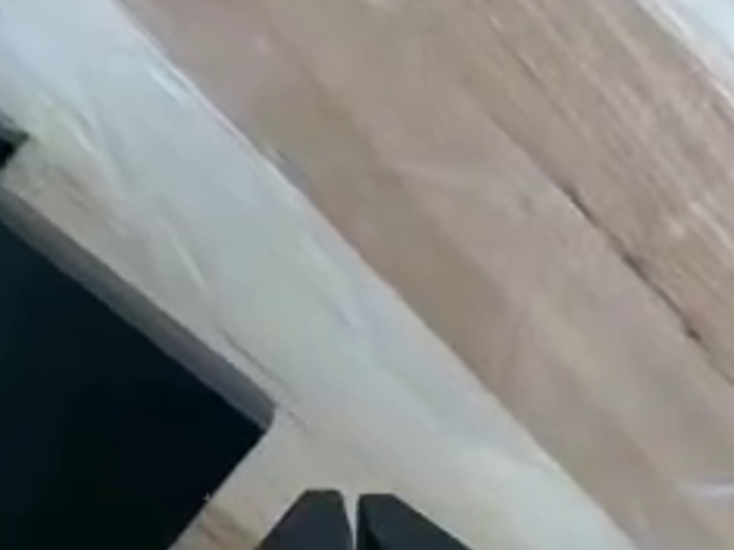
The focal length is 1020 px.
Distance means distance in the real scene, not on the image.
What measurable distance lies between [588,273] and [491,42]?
30 mm

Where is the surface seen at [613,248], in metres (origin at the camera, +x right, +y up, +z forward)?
(0.029, 0.003, 0.125)

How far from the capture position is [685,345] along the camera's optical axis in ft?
0.42

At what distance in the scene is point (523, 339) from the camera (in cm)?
12.5

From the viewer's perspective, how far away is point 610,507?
0.419ft

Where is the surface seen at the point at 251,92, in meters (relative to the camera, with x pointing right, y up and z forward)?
(-0.014, 0.021, 0.120)

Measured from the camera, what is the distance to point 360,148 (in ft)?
0.40

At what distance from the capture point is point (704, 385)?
0.419 ft

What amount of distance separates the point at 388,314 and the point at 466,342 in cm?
1.0

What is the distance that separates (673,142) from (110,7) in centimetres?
6.8

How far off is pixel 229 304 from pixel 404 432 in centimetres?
2.7

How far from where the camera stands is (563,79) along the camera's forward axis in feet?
0.41

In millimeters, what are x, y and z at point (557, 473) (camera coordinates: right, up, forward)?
(23, -25, 127)

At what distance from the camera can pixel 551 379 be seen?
4.96 inches

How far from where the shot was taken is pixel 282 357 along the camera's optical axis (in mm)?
123

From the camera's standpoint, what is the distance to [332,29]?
0.12 m

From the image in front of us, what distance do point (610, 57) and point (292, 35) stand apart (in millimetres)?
37
